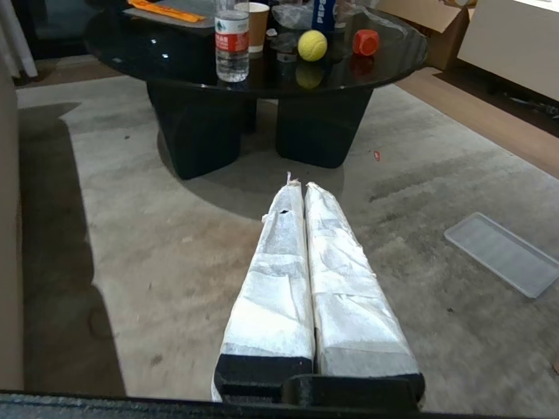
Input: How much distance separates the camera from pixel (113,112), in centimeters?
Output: approx. 151.8 centimeters
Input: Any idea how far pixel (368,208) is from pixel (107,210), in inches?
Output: approx. 30.8 inches
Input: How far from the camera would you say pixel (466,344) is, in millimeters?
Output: approx. 841 millimeters
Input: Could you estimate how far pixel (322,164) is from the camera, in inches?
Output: approx. 51.7 inches
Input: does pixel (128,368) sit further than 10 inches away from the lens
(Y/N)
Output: Y
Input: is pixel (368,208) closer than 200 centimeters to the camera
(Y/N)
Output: Y
